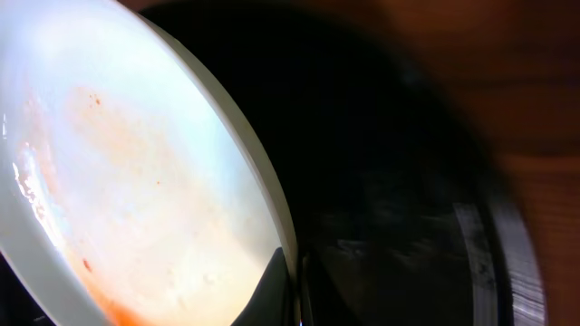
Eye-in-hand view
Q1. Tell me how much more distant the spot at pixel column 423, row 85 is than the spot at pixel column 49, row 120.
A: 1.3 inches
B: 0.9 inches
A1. B

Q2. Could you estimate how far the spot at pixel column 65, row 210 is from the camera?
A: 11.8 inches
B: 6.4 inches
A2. B

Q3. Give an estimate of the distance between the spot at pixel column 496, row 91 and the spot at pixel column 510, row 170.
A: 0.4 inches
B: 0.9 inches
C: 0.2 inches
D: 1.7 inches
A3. D

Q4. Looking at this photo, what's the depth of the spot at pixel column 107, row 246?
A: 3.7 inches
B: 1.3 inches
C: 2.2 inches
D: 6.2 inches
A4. D

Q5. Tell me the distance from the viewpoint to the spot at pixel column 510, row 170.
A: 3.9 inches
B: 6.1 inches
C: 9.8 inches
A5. B

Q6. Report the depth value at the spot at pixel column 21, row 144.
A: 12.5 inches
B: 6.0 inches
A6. B

